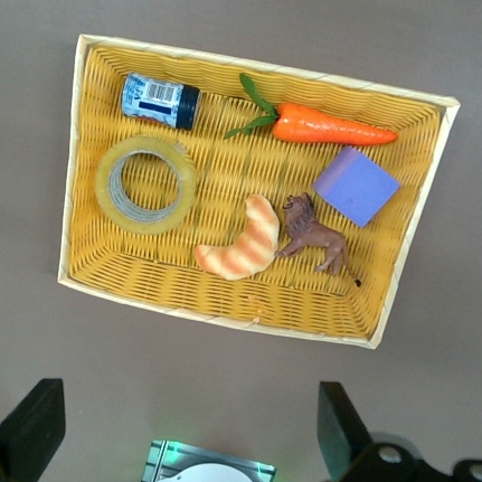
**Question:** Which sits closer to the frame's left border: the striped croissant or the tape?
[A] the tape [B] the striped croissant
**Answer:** A

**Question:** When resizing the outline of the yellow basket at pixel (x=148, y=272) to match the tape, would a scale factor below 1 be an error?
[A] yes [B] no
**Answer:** B

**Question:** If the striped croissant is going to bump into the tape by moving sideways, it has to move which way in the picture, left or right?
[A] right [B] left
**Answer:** B

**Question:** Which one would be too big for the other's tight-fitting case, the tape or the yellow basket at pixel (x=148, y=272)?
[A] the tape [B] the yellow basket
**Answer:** B

